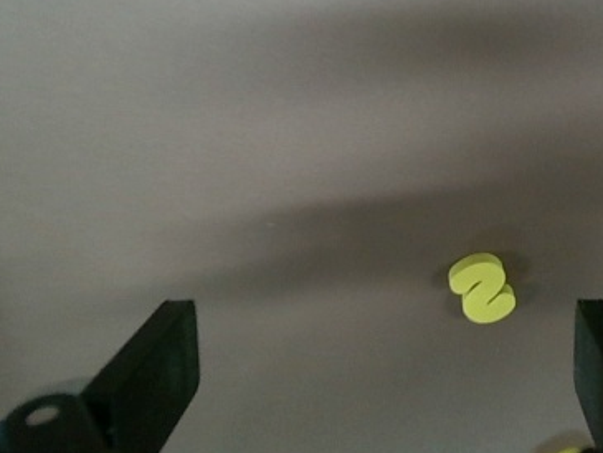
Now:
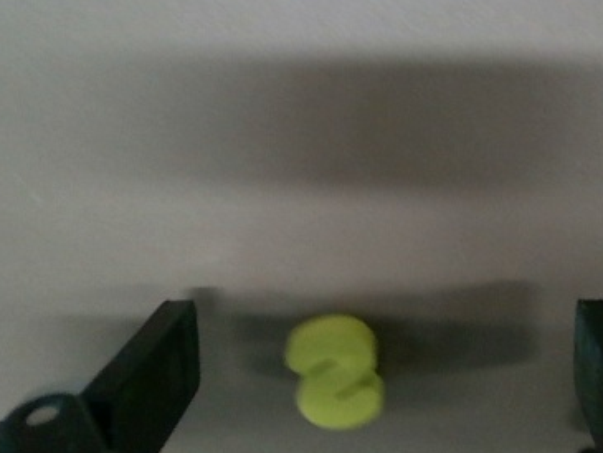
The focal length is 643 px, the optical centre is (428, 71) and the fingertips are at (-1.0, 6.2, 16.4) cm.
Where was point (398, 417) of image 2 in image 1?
[527, 306]
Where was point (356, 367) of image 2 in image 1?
[495, 283]
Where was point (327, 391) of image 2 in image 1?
[480, 300]
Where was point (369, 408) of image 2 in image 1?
[508, 305]
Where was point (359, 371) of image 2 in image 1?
[498, 285]
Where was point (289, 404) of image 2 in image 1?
[457, 312]
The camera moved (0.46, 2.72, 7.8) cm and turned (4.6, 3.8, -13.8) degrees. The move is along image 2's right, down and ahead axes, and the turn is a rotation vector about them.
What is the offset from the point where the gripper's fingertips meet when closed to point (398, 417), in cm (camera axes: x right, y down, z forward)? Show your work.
In image 1: (527, 306)
Lens distortion: small
With the camera's turn undone = (527, 306) rotated by (-4.6, -3.8, 13.8) degrees = (420, 377)
Disparity in y = 377 - 417 = -40 px
Pixels from centre = 377 - 71 = 306 px
Depth = (focal length * move down - pixels from centre * move ahead) / disparity = (643 * 2.72 - 306 * 7.8) / (-40) = (1748.96 - 2386.8) / (-40) = -637.84 / (-40) = 15.9 cm
Right of the camera = (x - centre x) * depth / focal length = (398 - 428) * 15.9 / 643 = -0.7 cm
Down from the camera = (y - centre y) * depth / focal length = (417 - 71) * 15.9 / 643 = 8.6 cm
From the fingertips = (right, down, depth) - fingertips = (-0.7, 8.6, 15.9) - (-1.0, 6.2, 16.4) = (0.3, 2.4, -0.5) cm
Between the fingers? no
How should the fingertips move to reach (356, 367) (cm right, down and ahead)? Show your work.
In image 1: (495, 283)
Lens distortion: small
With the camera's turn undone = (495, 283) rotated by (-4.6, -3.8, 13.8) degrees = (394, 346)
Disparity in x = 394 - 356 = 38 px
Pixels from centre = 394 - 428 = -34 px
Depth = (focal length * move right - pixels from centre * move ahead) / disparity = (643 * 0.46 - (-34) * 7.8) / 38 = (295.78 - (-265.2)) / 38 = 560.98 / 38 = 14.8 cm
Right of the camera = (x - centre x) * depth / focal length = (356 - 428) * 14.8 / 643 = -1.7 cm
Down from the camera = (y - centre y) * depth / focal length = (367 - 71) * 14.8 / 643 = 6.8 cm
From the fingertips = (right, down, depth) - fingertips = (-1.7, 6.8, 14.8) - (-1.0, 6.2, 16.4) = (-0.7, 0.6, -1.6) cm
Between the fingers? yes
